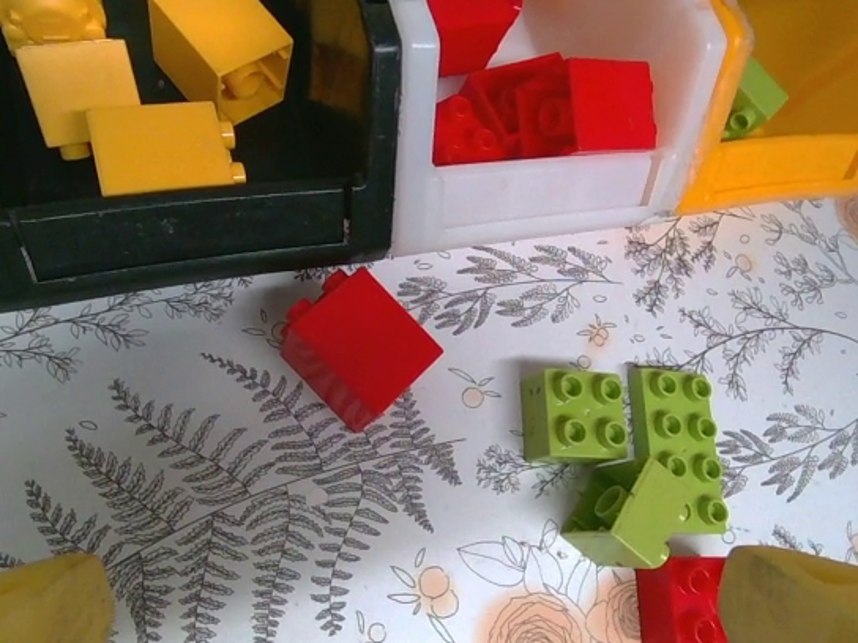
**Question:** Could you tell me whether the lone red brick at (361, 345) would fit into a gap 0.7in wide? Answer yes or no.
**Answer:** No.

